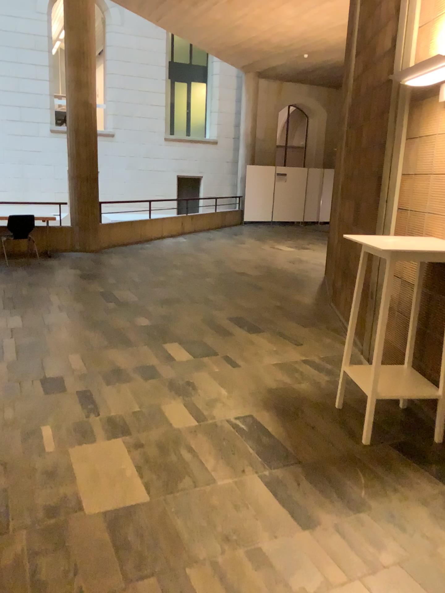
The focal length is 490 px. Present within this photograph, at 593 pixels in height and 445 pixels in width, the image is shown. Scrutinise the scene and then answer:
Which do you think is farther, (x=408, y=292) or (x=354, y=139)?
(x=354, y=139)

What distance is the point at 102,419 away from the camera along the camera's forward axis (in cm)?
306

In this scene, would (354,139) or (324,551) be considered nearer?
(324,551)

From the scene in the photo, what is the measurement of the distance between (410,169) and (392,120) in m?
0.59

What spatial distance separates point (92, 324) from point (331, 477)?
10.1 ft

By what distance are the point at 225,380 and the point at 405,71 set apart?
2612 mm

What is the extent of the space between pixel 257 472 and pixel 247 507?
290 mm

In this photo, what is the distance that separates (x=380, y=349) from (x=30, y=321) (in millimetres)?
3502

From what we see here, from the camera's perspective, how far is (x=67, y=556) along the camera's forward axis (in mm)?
1969

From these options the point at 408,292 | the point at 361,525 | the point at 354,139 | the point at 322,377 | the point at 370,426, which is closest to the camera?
the point at 361,525

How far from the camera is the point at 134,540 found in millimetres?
2076

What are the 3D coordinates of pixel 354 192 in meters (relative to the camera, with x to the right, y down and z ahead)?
(1.26, -0.98, 4.73)

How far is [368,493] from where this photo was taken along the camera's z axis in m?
2.45

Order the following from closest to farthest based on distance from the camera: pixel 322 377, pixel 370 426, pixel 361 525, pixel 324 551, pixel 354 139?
pixel 324 551
pixel 361 525
pixel 370 426
pixel 322 377
pixel 354 139

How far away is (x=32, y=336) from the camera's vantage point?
14.9ft

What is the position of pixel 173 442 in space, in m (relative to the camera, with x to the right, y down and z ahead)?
(-0.29, 0.85, 2.84)

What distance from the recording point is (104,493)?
236 centimetres

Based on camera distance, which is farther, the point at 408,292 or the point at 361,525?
the point at 408,292

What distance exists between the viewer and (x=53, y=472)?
2.50 m

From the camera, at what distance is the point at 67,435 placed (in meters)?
2.85

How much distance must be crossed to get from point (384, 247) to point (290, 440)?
49.1 inches

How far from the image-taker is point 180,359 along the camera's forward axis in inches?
164

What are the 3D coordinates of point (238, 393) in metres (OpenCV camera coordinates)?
(0.11, 0.71, 3.55)
